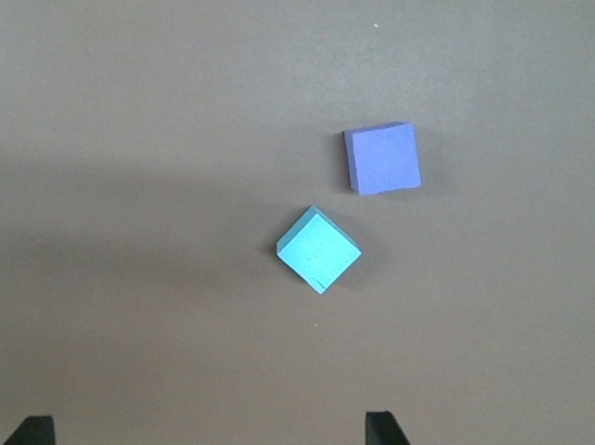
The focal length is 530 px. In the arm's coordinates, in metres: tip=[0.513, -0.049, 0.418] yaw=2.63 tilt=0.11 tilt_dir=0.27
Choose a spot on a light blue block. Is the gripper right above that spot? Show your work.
Light blue block: pixel (315, 246)
Spot straight below the gripper: (264, 207)
Offset right in the image ~ 0.052 m
Offset up in the image ~ -0.032 m
Image right, in the arm's axes = (cos(yaw), sin(yaw)) = (cos(2.63), sin(2.63)) = (-0.872, 0.490)
Image up, in the arm's axes = (-sin(yaw), cos(yaw)) = (-0.490, -0.872)
Move = offset right * image right + offset up * image up = 0.052 * (-0.872, 0.490) + (-0.032) * (-0.490, -0.872) = (-0.030, 0.053) m
Goal = tip + move = (0.513, -0.049) + (-0.030, 0.053) = (0.483, 0.004) m
Length of the move = sqrt((-0.030)**2 + 0.053**2) = 0.061 m
Lined up (within 0.02 m)? 0.061 >= 0.02, so no
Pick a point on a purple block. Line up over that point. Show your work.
Purple block: pixel (381, 151)
Spot straight below the gripper: (264, 207)
Offset right in the image ~ 0.114 m
Offset up in the image ~ 0.063 m
Image right, in the arm's axes = (cos(yaw), sin(yaw)) = (cos(2.63), sin(2.63)) = (-0.872, 0.490)
Image up, in the arm's axes = (-sin(yaw), cos(yaw)) = (-0.490, -0.872)
Move = offset right * image right + offset up * image up = 0.114 * (-0.872, 0.490) + 0.063 * (-0.490, -0.872) = (-0.130, 0.001) m
Goal = tip + move = (0.513, -0.049) + (-0.130, 0.001) = (0.383, -0.048) m
Length of the move = sqrt((-0.130)**2 + 0.001**2) = 0.130 m
Lined up before moving (within 0.02 m)? 0.130 >= 0.02, so no
